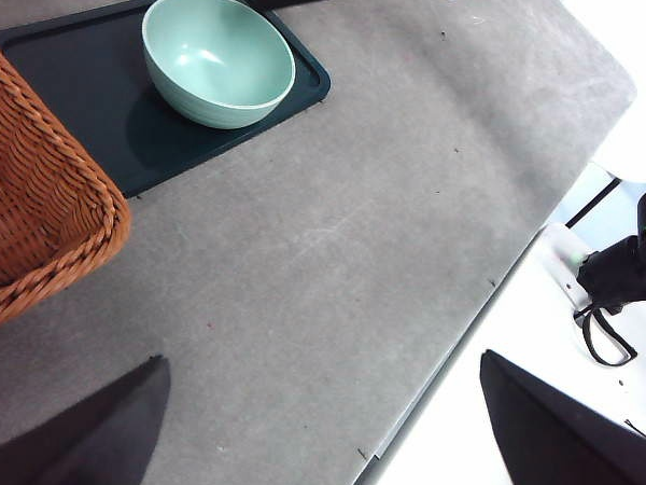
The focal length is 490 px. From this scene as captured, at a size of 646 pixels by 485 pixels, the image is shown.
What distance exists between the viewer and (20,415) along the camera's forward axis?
0.910 feet

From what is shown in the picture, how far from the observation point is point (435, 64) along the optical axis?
614 mm

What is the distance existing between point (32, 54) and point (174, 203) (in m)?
0.16

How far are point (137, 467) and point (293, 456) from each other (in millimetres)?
242

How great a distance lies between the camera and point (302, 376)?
0.35m

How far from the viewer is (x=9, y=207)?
316 mm

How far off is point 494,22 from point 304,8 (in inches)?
13.01

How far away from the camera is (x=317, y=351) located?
1.211ft

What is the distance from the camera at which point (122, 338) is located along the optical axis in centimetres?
31.8

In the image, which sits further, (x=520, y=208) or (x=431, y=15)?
(x=431, y=15)

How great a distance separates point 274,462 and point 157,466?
0.07 metres

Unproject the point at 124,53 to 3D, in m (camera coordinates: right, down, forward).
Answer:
(-0.169, -0.161, 0.421)

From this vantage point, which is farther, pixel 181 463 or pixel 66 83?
pixel 66 83

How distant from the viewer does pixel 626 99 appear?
2.612 feet

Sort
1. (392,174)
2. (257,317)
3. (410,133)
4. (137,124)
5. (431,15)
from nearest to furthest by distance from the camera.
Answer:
(257,317) < (137,124) < (392,174) < (410,133) < (431,15)

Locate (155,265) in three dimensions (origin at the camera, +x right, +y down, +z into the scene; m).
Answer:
(-0.119, 0.017, 0.349)

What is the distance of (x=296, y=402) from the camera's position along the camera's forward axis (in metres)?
0.34

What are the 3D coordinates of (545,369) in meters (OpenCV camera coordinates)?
(0.208, 0.118, 0.456)

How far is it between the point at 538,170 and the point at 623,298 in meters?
0.18

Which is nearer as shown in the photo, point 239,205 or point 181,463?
point 181,463

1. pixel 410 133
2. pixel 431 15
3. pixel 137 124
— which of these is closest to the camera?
pixel 137 124

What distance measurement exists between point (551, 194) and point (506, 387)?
54.7cm

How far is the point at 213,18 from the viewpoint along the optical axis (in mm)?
430
